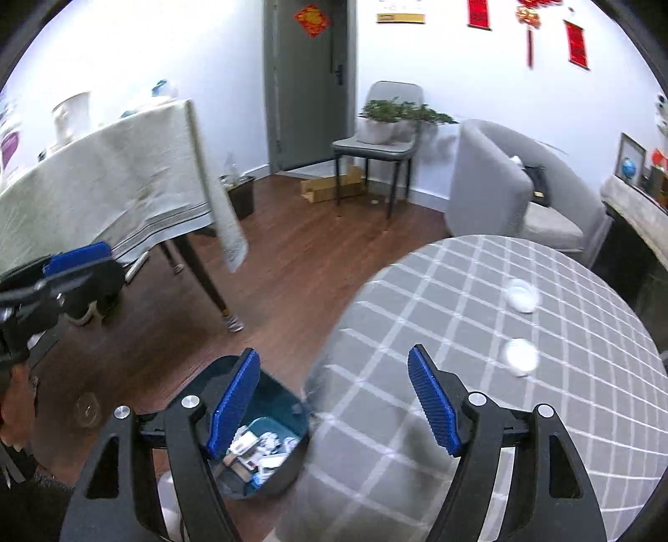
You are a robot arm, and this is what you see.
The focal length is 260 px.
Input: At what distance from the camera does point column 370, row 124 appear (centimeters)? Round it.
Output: around 114 centimeters
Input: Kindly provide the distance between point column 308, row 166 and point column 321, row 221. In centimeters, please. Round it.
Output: around 126 centimeters
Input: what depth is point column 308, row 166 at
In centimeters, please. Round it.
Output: around 238 centimeters
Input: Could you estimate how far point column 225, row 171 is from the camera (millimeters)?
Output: around 1314 millimeters
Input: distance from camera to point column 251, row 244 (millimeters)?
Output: around 1261 millimeters
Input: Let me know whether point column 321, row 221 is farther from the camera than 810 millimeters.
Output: yes
